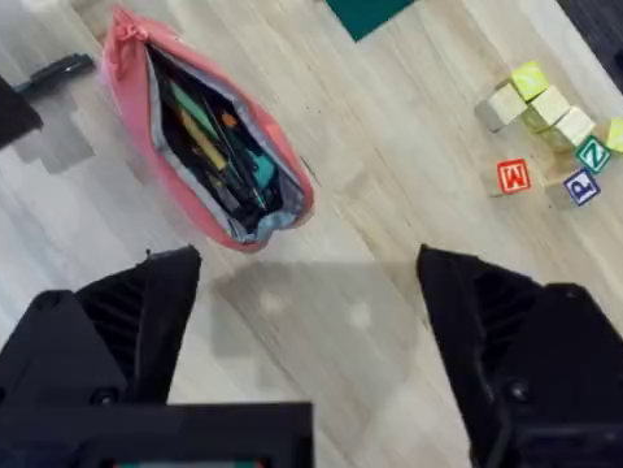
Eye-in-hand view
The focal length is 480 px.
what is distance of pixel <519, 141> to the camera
That's 482 millimetres.

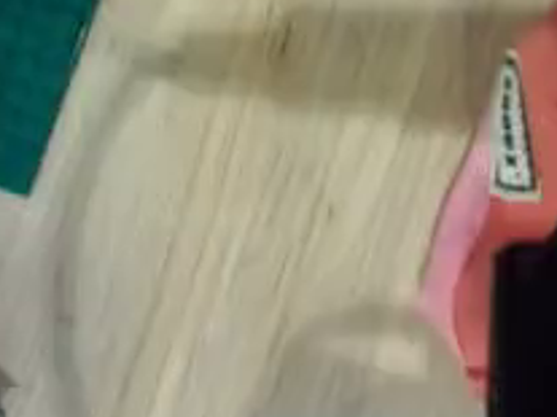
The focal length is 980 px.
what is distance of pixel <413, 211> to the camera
That's 280 millimetres.

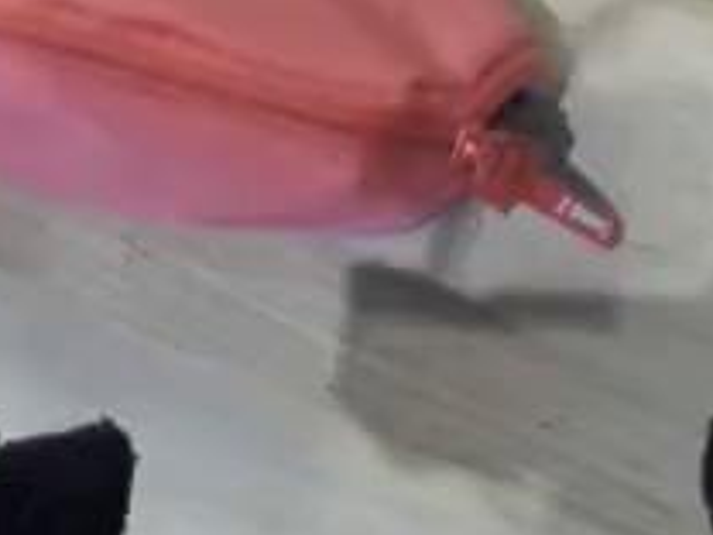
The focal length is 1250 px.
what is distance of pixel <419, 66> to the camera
That's 261 millimetres.

